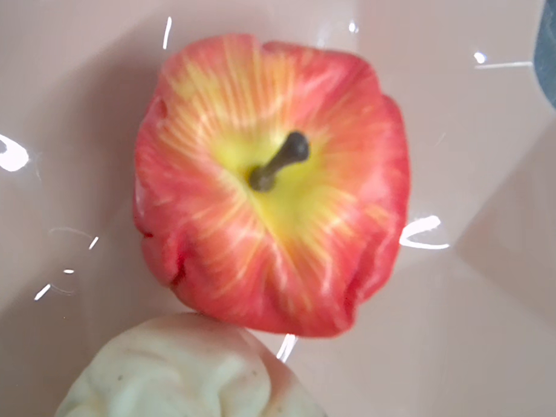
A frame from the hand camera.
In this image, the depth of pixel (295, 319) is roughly 8cm.
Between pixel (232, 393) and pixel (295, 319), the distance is 2cm.
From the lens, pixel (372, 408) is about 15cm away.
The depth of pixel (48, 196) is 10cm.
